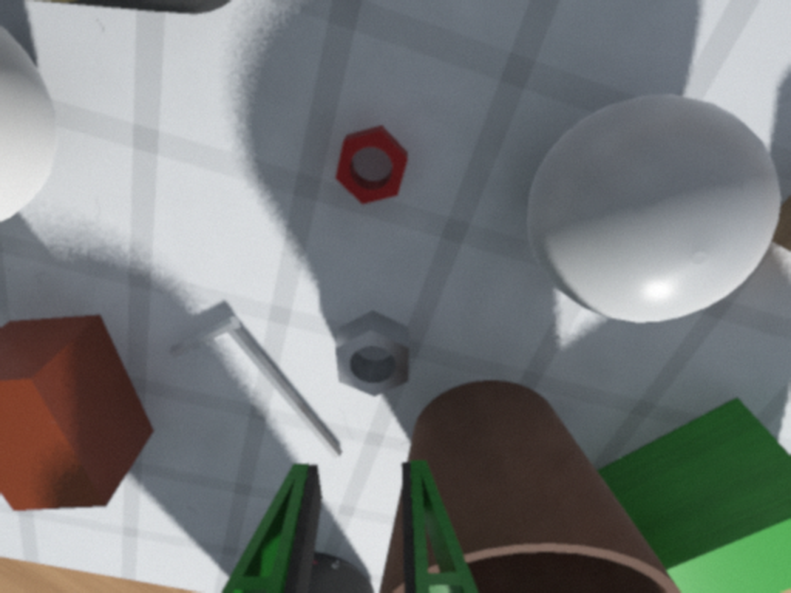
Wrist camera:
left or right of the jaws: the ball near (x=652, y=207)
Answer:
Right.
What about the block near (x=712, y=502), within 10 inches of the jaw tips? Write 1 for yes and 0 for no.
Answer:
1
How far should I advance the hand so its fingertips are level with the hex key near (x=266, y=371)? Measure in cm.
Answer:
~6.7 centimeters.
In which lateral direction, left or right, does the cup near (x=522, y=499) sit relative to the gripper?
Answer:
Right.
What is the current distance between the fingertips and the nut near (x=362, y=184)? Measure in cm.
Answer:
~8.3 centimeters.
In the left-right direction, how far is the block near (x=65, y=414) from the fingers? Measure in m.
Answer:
Left 0.100 meters.
